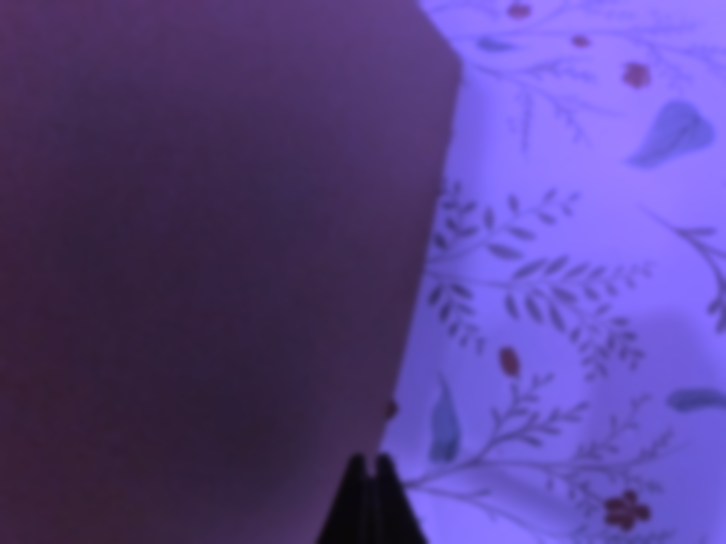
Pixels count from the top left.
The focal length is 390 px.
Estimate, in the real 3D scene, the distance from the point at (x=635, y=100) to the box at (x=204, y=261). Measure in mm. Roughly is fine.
Roughly 132 millimetres
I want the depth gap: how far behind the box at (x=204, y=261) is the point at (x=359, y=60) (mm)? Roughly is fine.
Roughly 23 millimetres
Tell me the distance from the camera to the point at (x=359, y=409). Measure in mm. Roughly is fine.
Roughly 117 millimetres
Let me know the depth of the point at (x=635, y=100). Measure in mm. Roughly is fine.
Roughly 96 millimetres
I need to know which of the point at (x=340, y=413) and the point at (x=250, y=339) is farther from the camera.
The point at (x=340, y=413)
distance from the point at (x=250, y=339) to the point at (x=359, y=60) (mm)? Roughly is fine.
Roughly 71 millimetres
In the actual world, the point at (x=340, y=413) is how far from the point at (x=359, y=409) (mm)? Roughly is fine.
Roughly 10 millimetres
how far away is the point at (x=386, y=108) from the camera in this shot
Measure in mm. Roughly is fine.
Roughly 100 millimetres
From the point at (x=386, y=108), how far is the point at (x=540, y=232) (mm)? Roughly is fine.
Roughly 60 millimetres
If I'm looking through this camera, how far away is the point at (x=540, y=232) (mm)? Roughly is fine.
Roughly 112 millimetres
